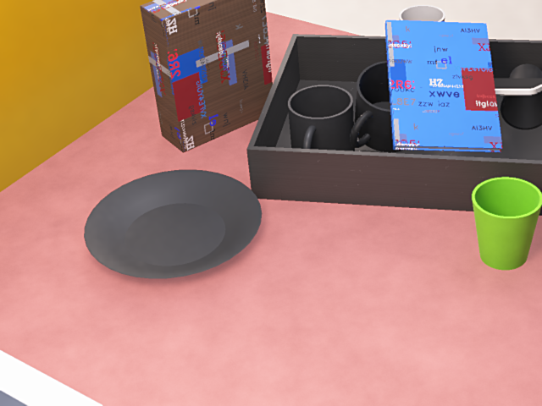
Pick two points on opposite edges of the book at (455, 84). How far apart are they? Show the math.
Real size ≈ 13.3 cm
Edges: (390, 89), (493, 82)
Size in pixels = √((493 - 390)² + (89 - 82)²) = 103 px
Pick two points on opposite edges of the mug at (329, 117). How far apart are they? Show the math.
Real size ≈ 8.2 cm
Edges: (289, 119), (353, 117)
Size in pixels = √((353 - 289)² + (119 - 117)²) = 64 px
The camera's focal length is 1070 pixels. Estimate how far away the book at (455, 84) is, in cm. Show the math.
Depth = focal length · real size / size in pixels = 1070 · 13.3 / 103 = 138.2 cm
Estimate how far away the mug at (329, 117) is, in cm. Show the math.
Depth = focal length · real size / size in pixels = 1070 · 8.2 / 64 = 137.1 cm
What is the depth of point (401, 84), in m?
1.34
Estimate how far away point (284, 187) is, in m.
1.33
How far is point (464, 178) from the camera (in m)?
1.27
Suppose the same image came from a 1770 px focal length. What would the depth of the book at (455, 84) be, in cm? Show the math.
Depth = focal length · real size / size in pixels = 1770 · 13.3 / 103 = 228.6 cm
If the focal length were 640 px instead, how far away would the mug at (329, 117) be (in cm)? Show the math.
Depth = focal length · real size / size in pixels = 640 · 8.2 / 64 = 82.0 cm
